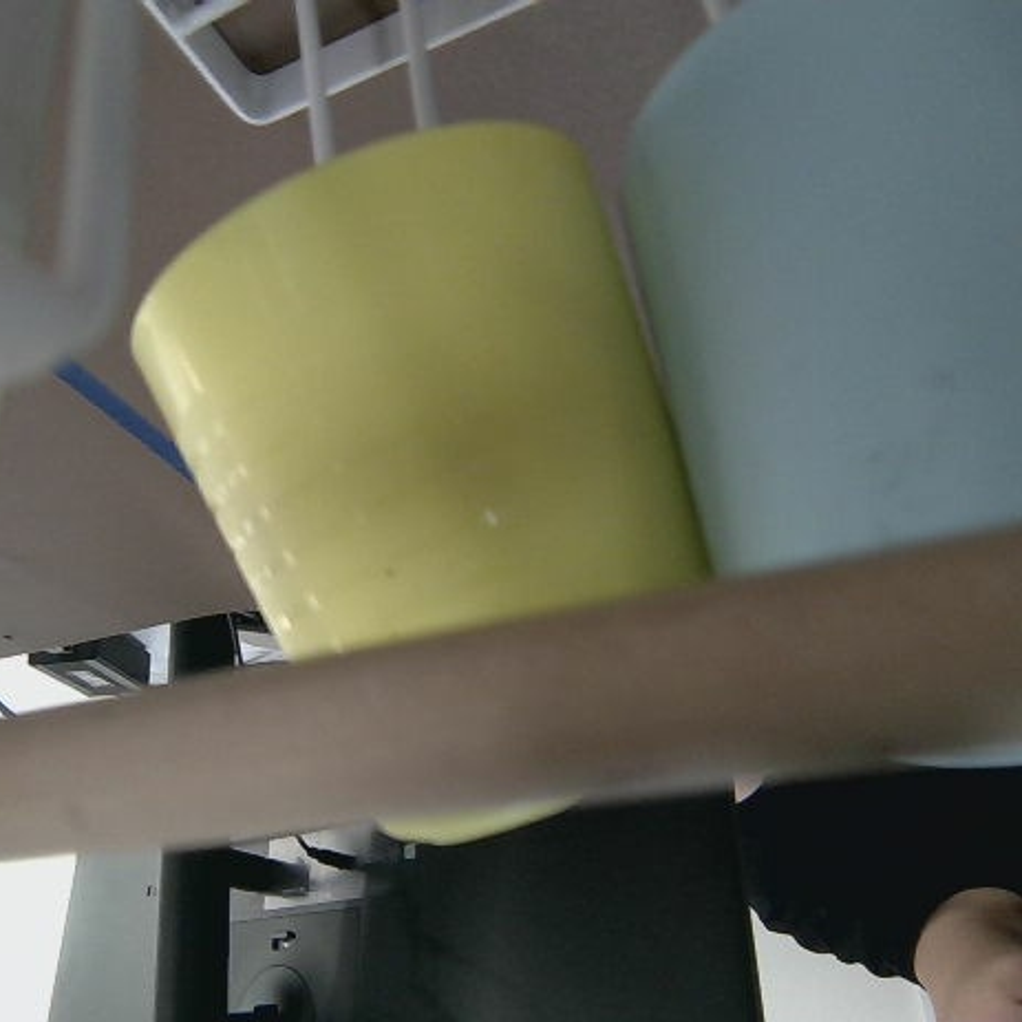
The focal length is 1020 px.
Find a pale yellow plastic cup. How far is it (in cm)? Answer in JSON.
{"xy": [396, 363], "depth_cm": 12.2}
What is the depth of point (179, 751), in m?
0.077
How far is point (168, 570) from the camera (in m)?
0.458
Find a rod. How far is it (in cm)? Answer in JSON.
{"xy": [954, 645], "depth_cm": 5.6}
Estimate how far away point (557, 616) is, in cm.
6.9
